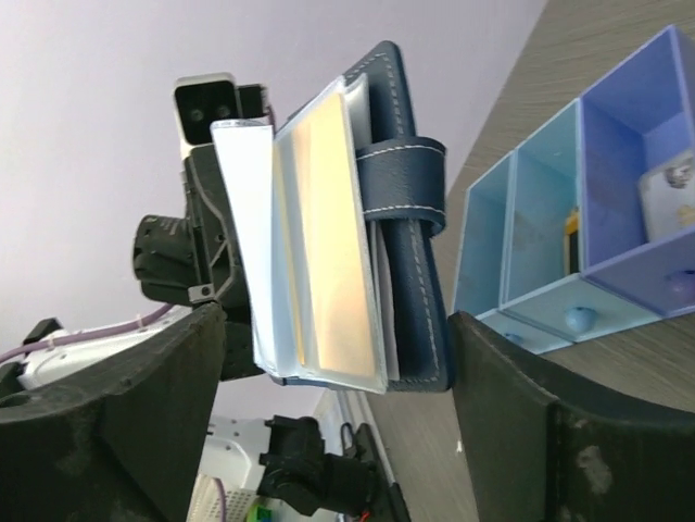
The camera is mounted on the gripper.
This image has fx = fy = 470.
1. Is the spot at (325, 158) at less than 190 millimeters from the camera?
Yes
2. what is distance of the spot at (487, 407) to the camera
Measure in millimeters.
About 106 millimeters.
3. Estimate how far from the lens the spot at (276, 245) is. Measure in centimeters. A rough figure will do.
18 centimeters or so.
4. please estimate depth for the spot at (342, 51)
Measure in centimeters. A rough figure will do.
About 70 centimeters from the camera.
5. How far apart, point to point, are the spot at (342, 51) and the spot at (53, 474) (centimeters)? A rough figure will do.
I get 73 centimeters.
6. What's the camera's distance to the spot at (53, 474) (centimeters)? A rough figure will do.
That's 6 centimeters.
